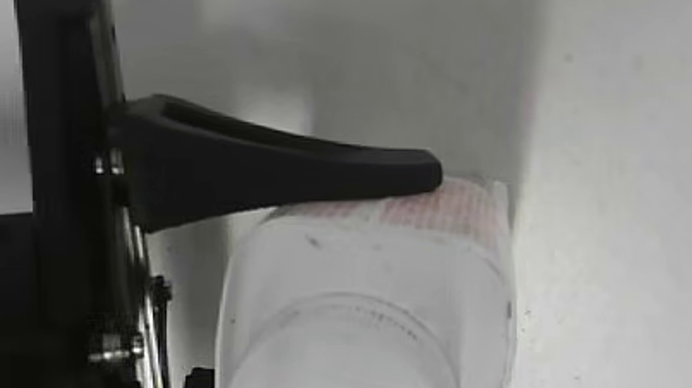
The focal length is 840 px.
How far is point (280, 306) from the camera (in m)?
0.15
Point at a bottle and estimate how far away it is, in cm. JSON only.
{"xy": [366, 330], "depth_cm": 13.1}
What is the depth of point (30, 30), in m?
0.18
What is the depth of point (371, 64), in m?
0.24
